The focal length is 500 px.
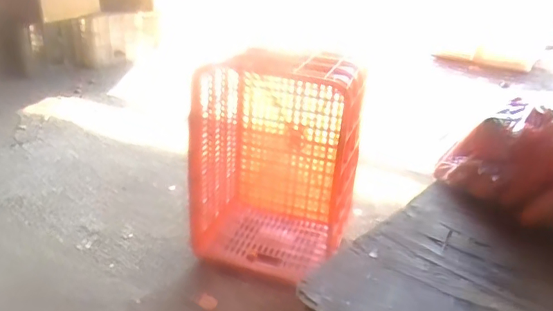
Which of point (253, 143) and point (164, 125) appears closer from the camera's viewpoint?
point (253, 143)

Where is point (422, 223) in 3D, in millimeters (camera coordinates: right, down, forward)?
(291, 136, 992)

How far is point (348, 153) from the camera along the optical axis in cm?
109.4

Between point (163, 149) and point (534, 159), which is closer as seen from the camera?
point (534, 159)

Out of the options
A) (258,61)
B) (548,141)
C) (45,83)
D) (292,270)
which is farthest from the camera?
(45,83)

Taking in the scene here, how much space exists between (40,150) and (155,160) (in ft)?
1.191

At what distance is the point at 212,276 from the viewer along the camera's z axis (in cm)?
114.5

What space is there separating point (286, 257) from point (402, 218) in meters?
0.373

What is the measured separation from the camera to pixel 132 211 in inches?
54.36

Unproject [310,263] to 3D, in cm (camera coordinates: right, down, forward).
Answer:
(8.3, 26.4, 122.3)

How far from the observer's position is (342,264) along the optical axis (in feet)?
2.878

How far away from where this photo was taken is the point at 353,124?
1.035 m

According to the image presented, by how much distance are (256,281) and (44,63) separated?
4.838ft

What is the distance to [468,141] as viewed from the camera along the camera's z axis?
1.019 metres

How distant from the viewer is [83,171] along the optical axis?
4.999 ft

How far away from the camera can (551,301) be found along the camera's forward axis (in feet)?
2.751

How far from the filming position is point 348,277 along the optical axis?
849 millimetres

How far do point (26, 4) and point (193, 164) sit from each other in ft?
4.174

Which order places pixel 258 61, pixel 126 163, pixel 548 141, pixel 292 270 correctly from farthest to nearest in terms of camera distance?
1. pixel 126 163
2. pixel 292 270
3. pixel 258 61
4. pixel 548 141

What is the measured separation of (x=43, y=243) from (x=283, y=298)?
60.6cm

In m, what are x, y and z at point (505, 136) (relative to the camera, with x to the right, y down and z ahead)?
(0.456, -0.038, 0.995)

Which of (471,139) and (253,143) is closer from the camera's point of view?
(471,139)

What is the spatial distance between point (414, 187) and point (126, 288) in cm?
99.0
